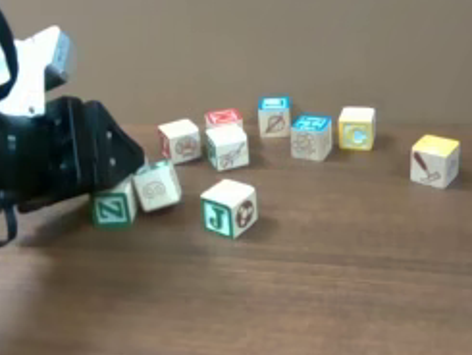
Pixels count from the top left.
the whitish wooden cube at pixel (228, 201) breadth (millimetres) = 40
